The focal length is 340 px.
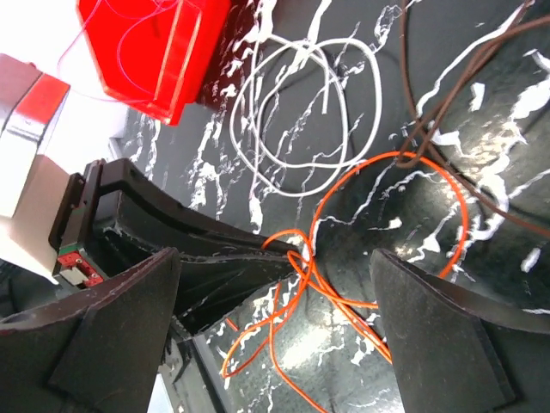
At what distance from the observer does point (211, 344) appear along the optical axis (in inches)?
13.66

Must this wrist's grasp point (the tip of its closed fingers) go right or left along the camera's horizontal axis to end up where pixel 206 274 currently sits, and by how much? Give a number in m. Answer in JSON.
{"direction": "left", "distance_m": 0.038}

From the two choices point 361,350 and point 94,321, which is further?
point 361,350

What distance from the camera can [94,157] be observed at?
60.5cm

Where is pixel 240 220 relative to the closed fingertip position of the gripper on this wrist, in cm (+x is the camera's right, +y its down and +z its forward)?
(-3.0, -1.1, 13.6)

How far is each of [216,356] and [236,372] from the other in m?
0.040

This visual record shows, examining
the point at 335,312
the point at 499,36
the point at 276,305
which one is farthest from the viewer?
the point at 276,305

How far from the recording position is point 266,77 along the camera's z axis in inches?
9.56

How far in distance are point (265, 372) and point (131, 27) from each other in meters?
0.376

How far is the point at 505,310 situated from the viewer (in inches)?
3.09

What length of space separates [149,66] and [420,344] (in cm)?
34.6

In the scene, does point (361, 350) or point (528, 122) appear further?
point (361, 350)

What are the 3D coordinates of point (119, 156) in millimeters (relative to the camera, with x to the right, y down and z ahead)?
(-265, -90, 560)

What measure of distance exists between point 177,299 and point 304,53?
0.167 metres

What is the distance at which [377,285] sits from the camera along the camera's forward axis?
138 mm

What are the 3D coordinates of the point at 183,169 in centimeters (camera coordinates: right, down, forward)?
(-10.2, -4.4, 36.3)

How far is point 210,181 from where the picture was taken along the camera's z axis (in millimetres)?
319

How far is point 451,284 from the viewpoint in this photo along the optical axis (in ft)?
0.323

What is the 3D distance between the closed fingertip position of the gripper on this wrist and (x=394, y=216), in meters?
0.068

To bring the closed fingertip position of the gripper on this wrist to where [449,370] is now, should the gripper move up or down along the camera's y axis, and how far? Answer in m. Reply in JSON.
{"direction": "down", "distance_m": 0.019}

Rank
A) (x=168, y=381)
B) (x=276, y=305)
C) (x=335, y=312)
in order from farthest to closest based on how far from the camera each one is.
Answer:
1. (x=168, y=381)
2. (x=276, y=305)
3. (x=335, y=312)

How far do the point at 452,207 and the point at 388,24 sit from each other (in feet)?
0.315

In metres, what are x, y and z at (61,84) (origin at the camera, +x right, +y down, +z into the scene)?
(-0.074, -0.043, 0.113)

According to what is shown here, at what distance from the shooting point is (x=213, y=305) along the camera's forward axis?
20.5 centimetres

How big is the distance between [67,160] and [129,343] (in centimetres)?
60.2

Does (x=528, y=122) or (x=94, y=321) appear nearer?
(x=94, y=321)

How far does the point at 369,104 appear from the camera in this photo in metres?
0.179
